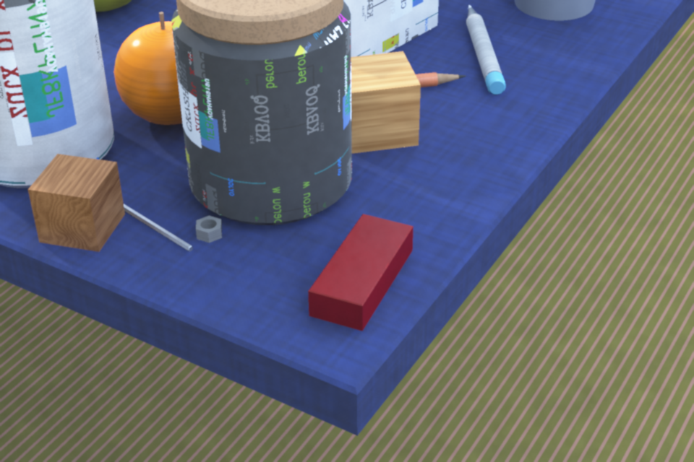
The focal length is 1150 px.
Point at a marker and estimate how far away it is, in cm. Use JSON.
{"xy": [485, 53], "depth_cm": 72.7}
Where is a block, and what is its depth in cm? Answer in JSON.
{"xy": [361, 272], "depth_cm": 54.5}
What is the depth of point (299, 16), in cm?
53.4
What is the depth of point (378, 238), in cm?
56.6
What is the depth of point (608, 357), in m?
1.595
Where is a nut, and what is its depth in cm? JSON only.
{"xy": [209, 229], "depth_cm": 58.9}
